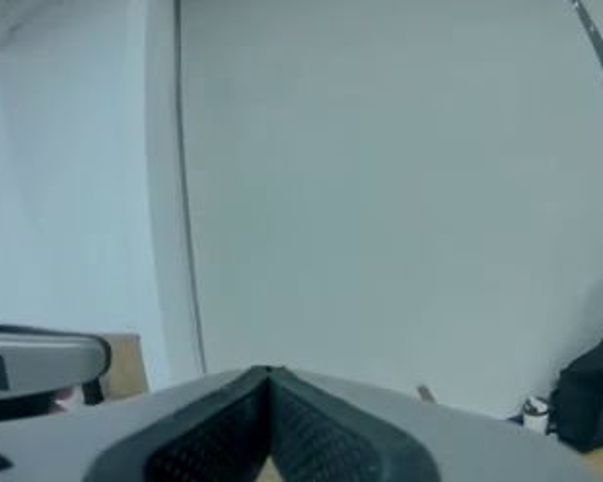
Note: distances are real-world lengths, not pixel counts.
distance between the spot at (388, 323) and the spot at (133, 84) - 117.7 centimeters.
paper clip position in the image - Not visible.
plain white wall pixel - (423, 164)
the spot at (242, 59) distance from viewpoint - 98.9 centimeters.
